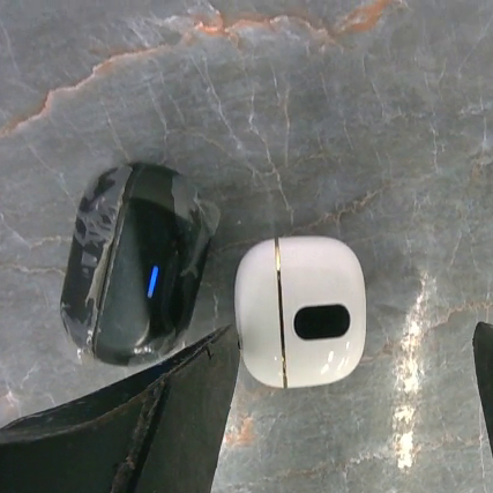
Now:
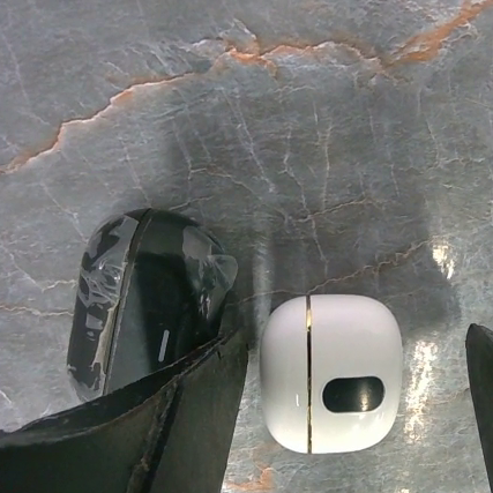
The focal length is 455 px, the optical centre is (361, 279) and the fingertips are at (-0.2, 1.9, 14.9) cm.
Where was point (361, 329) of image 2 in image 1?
[326, 265]
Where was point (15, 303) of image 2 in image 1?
[4, 260]
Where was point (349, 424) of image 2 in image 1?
[321, 362]
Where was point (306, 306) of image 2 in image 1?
[275, 245]
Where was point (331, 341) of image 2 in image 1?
[299, 276]
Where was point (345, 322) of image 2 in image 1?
[311, 259]
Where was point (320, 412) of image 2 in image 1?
[293, 345]
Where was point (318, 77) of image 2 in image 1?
[275, 47]
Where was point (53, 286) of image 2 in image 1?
[40, 244]
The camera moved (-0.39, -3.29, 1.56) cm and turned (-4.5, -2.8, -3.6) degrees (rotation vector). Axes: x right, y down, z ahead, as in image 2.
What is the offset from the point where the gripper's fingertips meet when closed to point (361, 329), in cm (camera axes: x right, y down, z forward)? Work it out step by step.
Match in image 1: (326, 265)
Lens distortion: small
With the camera's turn undone = (326, 265) rotated by (4.5, 2.8, 3.6) degrees = (350, 228)
Shift in y = 228 − 329 = -101 px
Pixels from centre = 228 − 279 = -51 px
Depth = (focal length × move down − pixels from centre × move ahead) ÷ shift = (455 × (-3.29) − (-51) × 1.56) ÷ (-101) = (-1496.95 − (-79.56)) ÷ (-101) = -1417.39 ÷ (-101) = 14.0 cm
Right of the camera = (x − centre x) × depth ÷ focal length = (361 − 361) × 14.0 ÷ 455 = 0.0 cm
Down from the camera = (y − centre y) × depth ÷ focal length = (329 − 279) × 14.0 ÷ 455 = 1.5 cm
Offset = (right, down, depth) − fingertips = (0.0, 1.5, 14.0) − (-0.2, 1.9, 14.9) = (0.2, -0.4, -0.9) cm
Is that point where the fingertips would close? yes
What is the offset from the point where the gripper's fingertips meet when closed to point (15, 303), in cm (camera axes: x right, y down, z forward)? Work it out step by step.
Match in image 1: (4, 260)
Lens distortion: small
With the camera's turn undone = (4, 260) rotated by (4.5, 2.8, 3.6) degrees = (39, 204)
Shift in y = 204 − 303 = -99 px
Pixels from centre = 204 − 279 = -75 px
Depth = (focal length × move down − pixels from centre × move ahead) ÷ shift = (455 × (-3.29) − (-75) × 1.56) ÷ (-99) = (-1496.95 − (-117)) ÷ (-99) = -1379.95 ÷ (-99) = 13.9 cm
Right of the camera = (x − centre x) × depth ÷ focal length = (15 − 361) × 13.9 ÷ 455 = -10.6 cm
Down from the camera = (y − centre y) × depth ÷ focal length = (303 − 279) × 13.9 ÷ 455 = 0.7 cm
Offset = (right, down, depth) − fingertips = (-10.6, 0.7, 13.9) − (-0.2, 1.9, 14.9) = (-10.4, -1.2, -1.0) cm
Is that point where the fingertips would close? no
